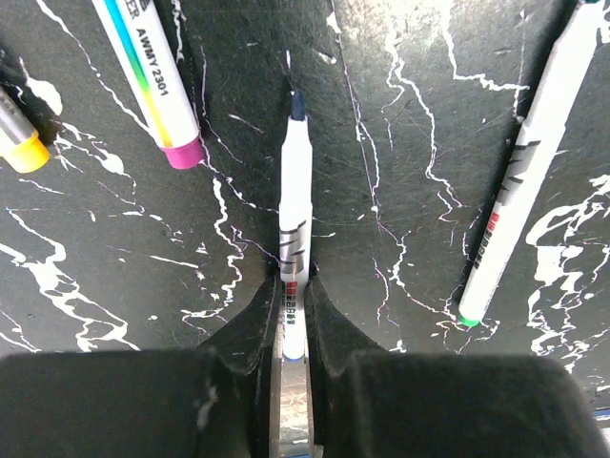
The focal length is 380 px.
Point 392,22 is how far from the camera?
Looks like 3.2 in.
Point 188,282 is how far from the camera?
Looks like 5.7 in.
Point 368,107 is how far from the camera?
Looks like 3.8 in.
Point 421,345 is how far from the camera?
Looks like 7.8 in.
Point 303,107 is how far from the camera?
Looks like 3.7 in.
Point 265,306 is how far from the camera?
Looks like 4.1 in.
